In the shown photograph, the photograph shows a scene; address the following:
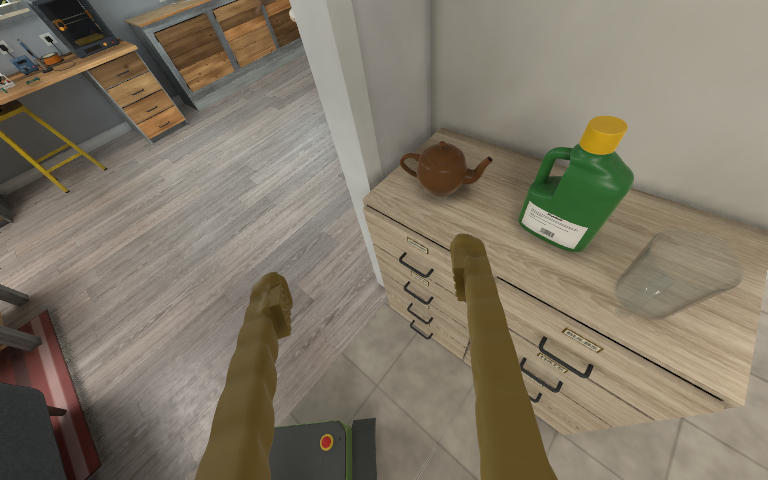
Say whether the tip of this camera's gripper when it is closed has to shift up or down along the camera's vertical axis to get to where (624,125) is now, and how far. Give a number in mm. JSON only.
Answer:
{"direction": "up", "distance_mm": 209}

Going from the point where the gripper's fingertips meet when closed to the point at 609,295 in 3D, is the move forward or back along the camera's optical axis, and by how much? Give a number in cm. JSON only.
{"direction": "forward", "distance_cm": 42.2}

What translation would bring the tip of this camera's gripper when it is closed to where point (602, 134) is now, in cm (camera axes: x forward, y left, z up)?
(30.0, -37.0, 19.4)

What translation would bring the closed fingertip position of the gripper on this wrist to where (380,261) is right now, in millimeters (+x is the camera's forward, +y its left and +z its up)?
(911, 5, -63)

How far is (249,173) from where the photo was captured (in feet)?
7.89

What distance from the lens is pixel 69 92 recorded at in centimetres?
272.6

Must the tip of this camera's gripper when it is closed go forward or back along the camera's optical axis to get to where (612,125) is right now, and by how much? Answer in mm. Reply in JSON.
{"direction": "forward", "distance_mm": 307}

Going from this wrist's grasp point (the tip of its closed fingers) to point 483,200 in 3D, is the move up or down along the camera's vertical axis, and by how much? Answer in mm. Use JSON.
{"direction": "up", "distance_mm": 129}

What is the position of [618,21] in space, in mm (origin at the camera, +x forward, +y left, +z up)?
(568, -467, 435)

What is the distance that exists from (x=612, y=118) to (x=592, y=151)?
6.1 centimetres

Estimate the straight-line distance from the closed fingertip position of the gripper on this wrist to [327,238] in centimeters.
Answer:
173.0

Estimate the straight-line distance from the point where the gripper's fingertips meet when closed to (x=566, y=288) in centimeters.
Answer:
60.4

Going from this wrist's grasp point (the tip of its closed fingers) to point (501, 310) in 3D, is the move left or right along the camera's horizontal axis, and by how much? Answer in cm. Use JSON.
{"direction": "right", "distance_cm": 4.8}

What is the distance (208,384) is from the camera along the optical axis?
1405 mm

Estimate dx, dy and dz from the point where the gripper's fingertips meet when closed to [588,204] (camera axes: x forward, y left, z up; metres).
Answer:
(0.378, -0.403, 0.087)

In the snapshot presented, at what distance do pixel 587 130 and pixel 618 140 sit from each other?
4.9 cm

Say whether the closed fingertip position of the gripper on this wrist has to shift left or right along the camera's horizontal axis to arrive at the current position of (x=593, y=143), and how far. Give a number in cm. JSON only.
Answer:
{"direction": "right", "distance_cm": 36.9}

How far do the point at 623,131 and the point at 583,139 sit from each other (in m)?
0.06

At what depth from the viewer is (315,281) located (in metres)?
1.68

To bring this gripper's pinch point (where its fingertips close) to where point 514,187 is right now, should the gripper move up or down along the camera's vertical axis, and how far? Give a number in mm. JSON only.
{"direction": "up", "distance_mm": 168}
